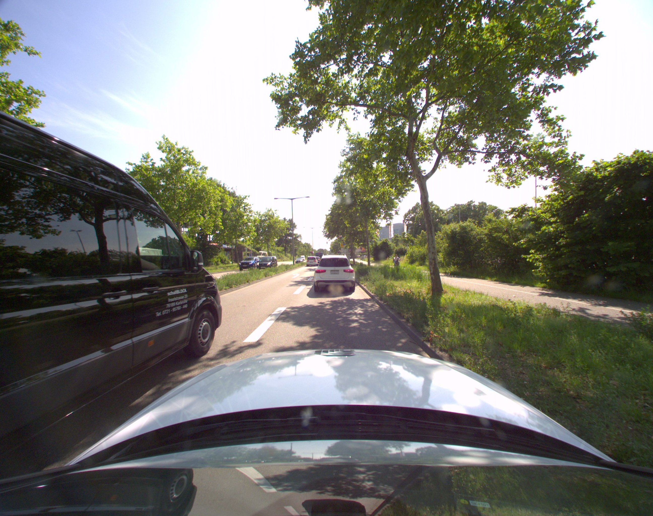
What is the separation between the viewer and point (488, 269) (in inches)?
645

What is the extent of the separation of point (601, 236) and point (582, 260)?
1012mm

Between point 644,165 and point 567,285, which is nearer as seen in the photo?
point 644,165

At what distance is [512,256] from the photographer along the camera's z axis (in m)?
14.0

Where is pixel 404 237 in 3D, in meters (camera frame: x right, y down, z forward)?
(19.62, -5.05, 65.46)

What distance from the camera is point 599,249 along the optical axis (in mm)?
8157

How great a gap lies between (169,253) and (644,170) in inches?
483

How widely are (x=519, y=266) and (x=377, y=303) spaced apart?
37.4ft

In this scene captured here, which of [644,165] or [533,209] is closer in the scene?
[644,165]

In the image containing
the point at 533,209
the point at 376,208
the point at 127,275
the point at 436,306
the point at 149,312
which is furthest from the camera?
the point at 376,208

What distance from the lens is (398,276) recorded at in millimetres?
14203

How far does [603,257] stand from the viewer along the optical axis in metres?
8.80

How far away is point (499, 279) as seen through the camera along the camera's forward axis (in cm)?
1371

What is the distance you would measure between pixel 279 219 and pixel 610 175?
50.9m

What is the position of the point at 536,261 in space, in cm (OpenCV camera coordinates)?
(954, 24, 1135)

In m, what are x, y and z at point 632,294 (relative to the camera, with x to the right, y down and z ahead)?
(9.80, 1.20, 7.94)

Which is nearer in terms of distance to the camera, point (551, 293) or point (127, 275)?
point (127, 275)

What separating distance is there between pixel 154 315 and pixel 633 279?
1364 centimetres

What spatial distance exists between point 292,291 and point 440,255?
57.3 ft

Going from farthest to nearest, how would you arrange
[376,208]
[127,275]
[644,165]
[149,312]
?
[376,208]
[644,165]
[149,312]
[127,275]

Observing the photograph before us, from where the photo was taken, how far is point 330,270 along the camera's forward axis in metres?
10.3

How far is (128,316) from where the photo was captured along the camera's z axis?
242 centimetres

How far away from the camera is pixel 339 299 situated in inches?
343
